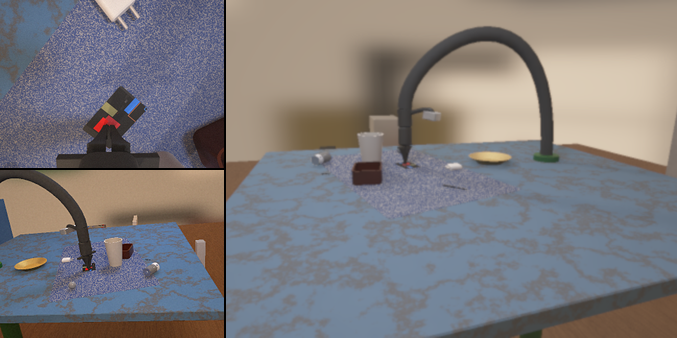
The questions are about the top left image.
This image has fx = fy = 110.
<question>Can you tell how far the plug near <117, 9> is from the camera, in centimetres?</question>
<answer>12.1 centimetres</answer>
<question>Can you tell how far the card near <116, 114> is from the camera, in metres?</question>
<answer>0.155 metres</answer>
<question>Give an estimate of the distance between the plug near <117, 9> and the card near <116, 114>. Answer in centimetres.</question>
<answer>13.4 centimetres</answer>
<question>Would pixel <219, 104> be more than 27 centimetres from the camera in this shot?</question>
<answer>no</answer>
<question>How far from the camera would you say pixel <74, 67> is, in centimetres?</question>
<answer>14.2 centimetres</answer>
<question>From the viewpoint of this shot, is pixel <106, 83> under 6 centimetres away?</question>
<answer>no</answer>
